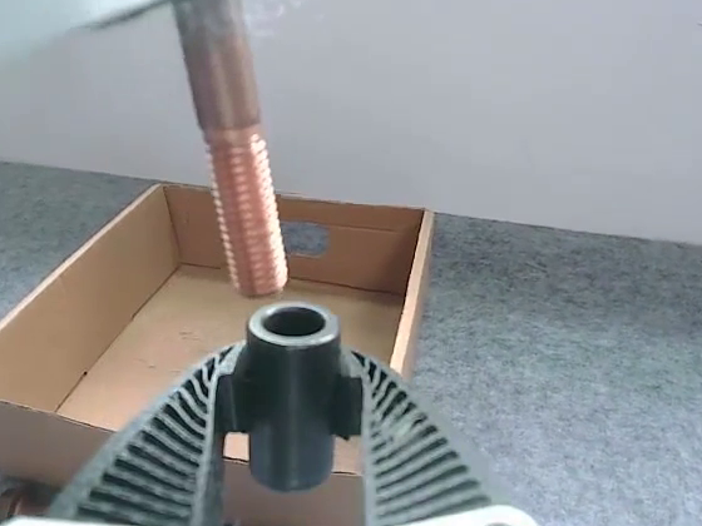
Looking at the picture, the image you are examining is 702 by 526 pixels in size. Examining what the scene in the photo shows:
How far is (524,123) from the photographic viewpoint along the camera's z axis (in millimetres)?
410

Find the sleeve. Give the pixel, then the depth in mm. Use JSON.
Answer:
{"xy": [285, 425], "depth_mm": 112}

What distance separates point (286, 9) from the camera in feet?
1.34

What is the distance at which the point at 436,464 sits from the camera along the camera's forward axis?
9.0 cm

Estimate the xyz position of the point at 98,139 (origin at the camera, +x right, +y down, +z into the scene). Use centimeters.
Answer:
(-23.6, -11.5, 52.6)

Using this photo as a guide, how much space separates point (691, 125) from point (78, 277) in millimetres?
394

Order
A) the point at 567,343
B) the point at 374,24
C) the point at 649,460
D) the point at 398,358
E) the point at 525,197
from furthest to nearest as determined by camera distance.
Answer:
the point at 525,197, the point at 374,24, the point at 567,343, the point at 649,460, the point at 398,358

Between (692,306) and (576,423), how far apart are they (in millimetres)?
138

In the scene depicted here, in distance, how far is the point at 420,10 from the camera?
0.38 metres

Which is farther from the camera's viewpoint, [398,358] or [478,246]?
[478,246]

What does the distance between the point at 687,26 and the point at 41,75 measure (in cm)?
50.7

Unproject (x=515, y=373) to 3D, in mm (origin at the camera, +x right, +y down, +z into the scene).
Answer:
(93, 62, 325)

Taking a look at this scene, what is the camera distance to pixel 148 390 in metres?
0.32

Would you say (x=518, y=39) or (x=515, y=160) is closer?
(x=518, y=39)

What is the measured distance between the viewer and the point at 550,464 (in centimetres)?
27.7

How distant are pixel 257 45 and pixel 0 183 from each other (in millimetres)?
302

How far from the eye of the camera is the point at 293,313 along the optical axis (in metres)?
0.12

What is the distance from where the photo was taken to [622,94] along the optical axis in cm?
38.1
